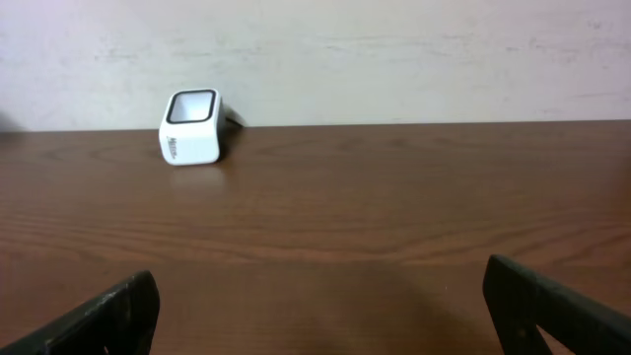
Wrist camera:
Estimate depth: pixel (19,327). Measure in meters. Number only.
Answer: 0.271
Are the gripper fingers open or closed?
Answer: The gripper fingers are open, with a wide gap between them.
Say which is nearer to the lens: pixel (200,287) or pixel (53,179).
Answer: pixel (200,287)
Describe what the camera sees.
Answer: A brown wooden surface fills most of the view, with a pale wall behind it. A small white device with rounded corners and a dark-edged top sits toward the back, left of center. Two black gripper fingers reach in from the lower left and lower right.
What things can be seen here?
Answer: White device, brown wooden surface, pale wall, black gripper fingers
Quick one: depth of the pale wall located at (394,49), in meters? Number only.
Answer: 0.520
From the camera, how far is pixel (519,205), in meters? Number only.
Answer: 0.379
